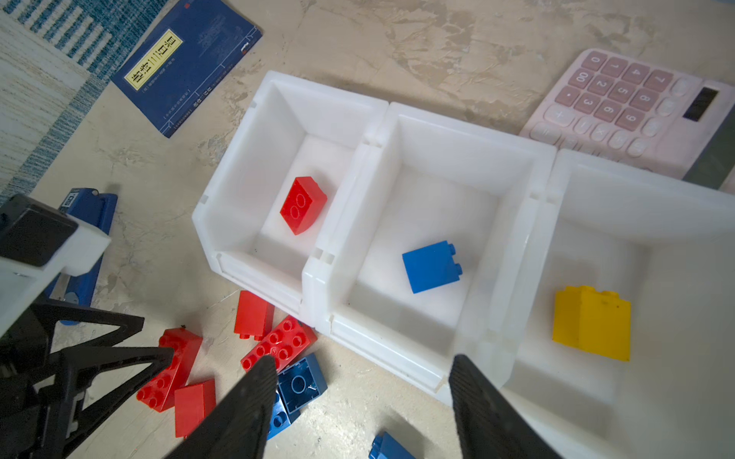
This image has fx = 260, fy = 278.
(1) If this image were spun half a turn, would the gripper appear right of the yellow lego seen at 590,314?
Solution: Yes
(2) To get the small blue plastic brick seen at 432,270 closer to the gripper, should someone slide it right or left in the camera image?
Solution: Left
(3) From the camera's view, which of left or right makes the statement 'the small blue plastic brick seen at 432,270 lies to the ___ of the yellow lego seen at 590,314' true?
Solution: Left
